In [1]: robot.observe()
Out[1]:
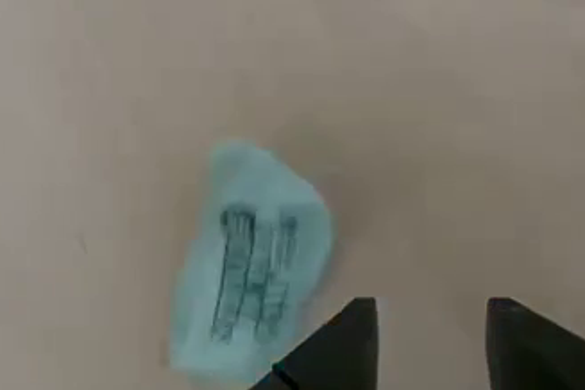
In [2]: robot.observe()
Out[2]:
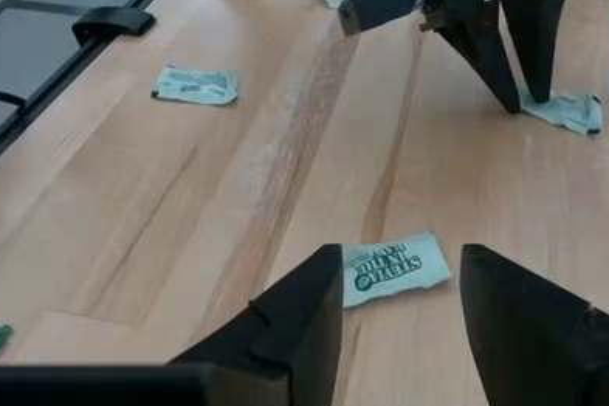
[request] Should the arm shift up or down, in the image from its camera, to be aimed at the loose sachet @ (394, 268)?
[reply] Down.
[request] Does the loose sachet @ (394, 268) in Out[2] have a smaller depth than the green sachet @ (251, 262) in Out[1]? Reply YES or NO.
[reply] NO.
